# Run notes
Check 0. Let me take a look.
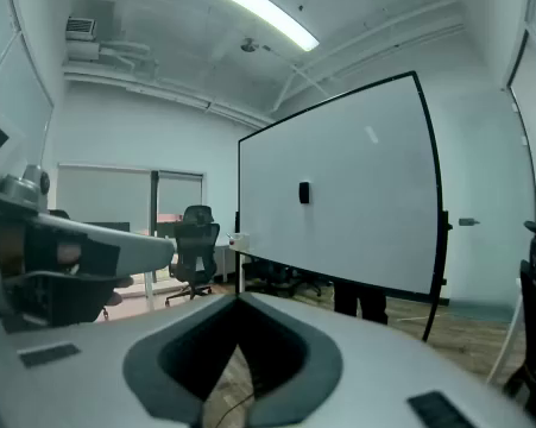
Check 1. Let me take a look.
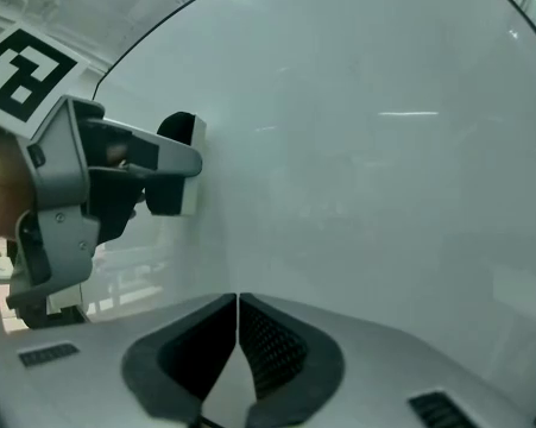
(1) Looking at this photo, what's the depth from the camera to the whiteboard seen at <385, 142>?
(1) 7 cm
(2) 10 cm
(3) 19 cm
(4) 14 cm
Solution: (4) 14 cm
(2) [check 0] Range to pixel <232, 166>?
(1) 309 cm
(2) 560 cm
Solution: (1) 309 cm
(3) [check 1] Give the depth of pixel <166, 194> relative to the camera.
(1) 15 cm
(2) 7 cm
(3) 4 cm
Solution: (1) 15 cm
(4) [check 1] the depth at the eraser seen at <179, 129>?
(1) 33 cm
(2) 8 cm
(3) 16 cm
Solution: (3) 16 cm
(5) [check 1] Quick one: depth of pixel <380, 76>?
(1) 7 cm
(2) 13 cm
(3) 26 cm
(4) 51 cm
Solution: (2) 13 cm
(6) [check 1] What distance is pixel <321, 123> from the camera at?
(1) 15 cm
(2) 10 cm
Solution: (1) 15 cm
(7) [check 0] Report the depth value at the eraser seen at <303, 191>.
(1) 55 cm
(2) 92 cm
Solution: (2) 92 cm
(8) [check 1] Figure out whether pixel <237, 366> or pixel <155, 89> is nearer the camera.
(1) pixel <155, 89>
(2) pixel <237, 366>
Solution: (2) pixel <237, 366>
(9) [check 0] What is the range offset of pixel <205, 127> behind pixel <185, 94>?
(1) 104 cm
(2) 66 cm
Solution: (2) 66 cm
